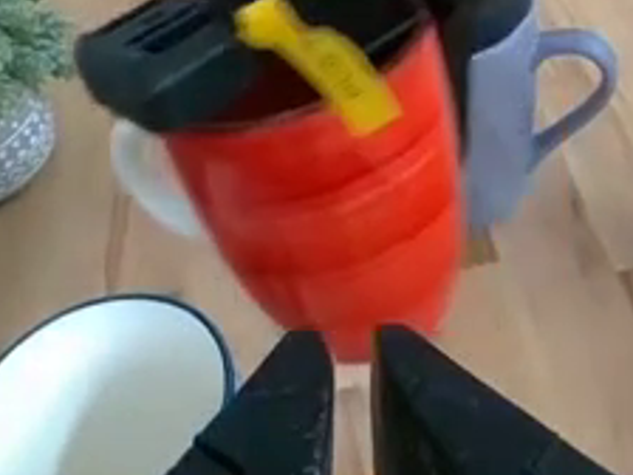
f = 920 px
### How far is point x=80, y=374 from me, looking through this camera? A rough figure will do.
Maybe 0.29 meters.

### Okay, the blue-grey mug at pixel x=529, y=97 versus the red mug at pixel x=329, y=188: which one's closer to the camera?
The red mug, by the look of it.

### How far back from the lens is point x=473, y=363? A rough figure will do.
It's about 0.37 meters away.

